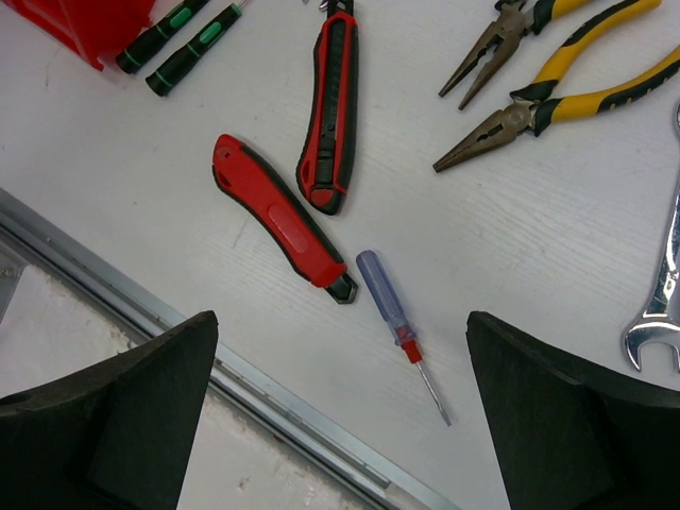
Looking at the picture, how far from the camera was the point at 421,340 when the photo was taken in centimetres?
29.0

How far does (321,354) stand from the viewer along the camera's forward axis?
0.311 metres

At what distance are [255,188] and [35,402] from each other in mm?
248

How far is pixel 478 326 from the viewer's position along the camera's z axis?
0.445ft

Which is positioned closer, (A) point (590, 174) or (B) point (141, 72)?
(A) point (590, 174)

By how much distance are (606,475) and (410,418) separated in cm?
23.2

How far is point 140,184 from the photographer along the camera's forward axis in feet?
1.193

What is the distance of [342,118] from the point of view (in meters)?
0.294

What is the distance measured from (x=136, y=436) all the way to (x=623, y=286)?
273mm

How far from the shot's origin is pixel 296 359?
316mm

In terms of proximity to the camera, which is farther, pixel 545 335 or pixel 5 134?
pixel 5 134

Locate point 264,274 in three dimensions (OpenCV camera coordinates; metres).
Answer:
(-0.063, 0.013, 0.326)

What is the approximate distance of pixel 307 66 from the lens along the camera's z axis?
32.1 centimetres

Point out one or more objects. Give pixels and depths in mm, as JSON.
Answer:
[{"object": "metal rail", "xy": [266, 388], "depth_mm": 324}]

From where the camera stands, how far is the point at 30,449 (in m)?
0.062

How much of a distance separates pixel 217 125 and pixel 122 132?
98mm

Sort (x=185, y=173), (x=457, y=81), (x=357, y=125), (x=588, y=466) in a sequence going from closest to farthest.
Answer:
(x=588, y=466) < (x=457, y=81) < (x=357, y=125) < (x=185, y=173)

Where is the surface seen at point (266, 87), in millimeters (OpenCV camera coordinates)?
(-63, -135, 331)
